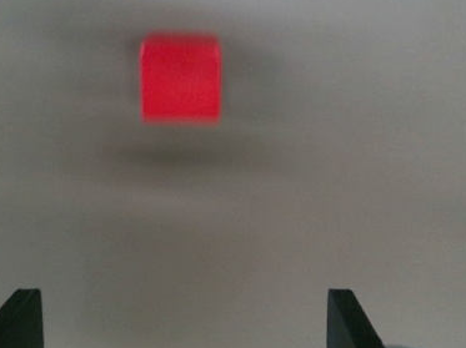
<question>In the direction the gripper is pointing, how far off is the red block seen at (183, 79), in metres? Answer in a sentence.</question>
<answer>Projected onto the approach axis, the distance from the fingertips to the red block seen at (183, 79) comes to 0.137 m.</answer>
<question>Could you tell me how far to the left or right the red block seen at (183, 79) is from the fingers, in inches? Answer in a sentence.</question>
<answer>The off-center distance of the red block seen at (183, 79) from the gripper centerline is 0.4 in left.</answer>
